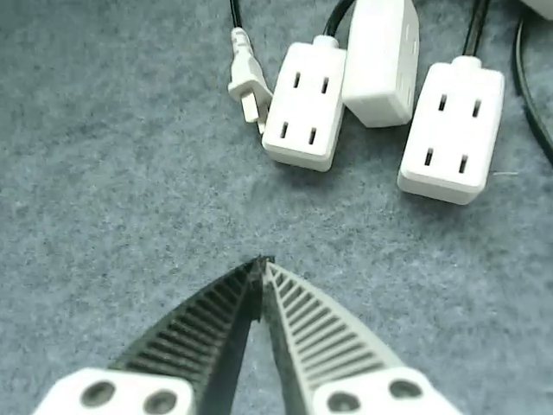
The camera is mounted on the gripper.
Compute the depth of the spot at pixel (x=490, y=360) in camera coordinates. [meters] 0.15 m
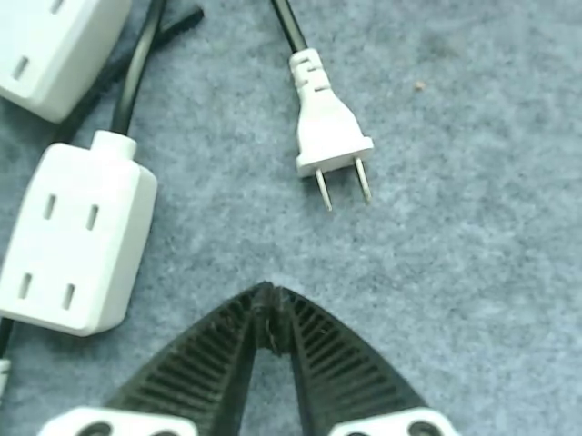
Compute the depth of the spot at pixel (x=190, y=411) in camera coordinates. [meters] 0.08 m
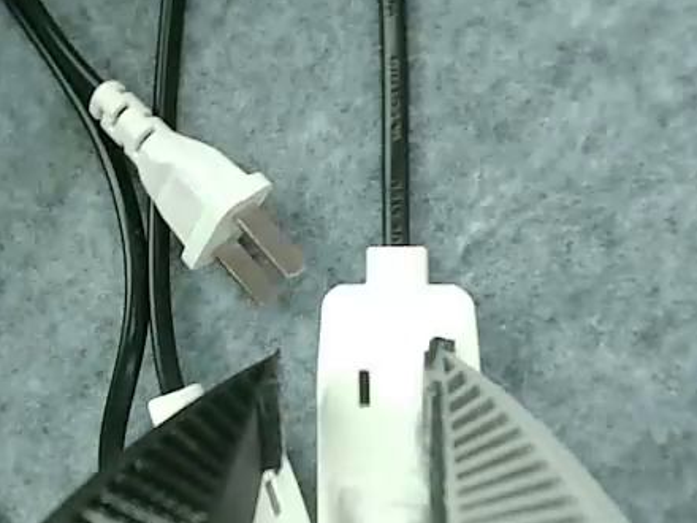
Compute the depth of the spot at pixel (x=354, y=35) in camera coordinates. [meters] 0.14 m
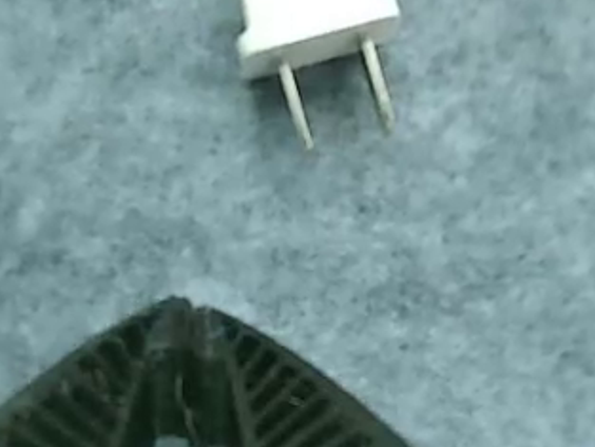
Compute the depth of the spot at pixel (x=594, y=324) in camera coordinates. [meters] 0.14 m
